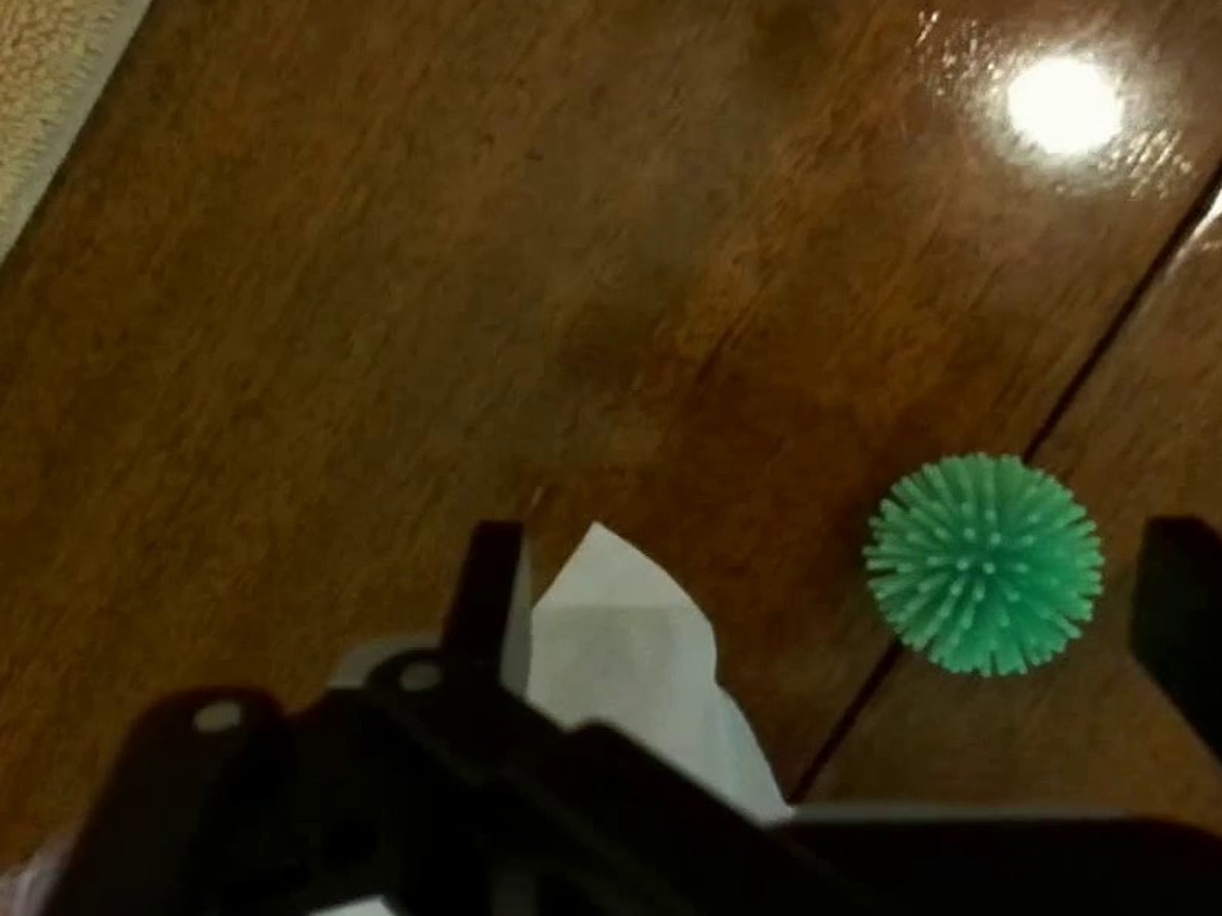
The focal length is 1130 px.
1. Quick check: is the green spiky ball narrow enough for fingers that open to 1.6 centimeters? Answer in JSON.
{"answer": false}
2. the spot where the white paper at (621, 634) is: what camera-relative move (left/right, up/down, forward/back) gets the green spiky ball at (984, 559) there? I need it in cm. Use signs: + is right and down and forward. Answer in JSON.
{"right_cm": -5.9, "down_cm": 1.9, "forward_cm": 3.5}
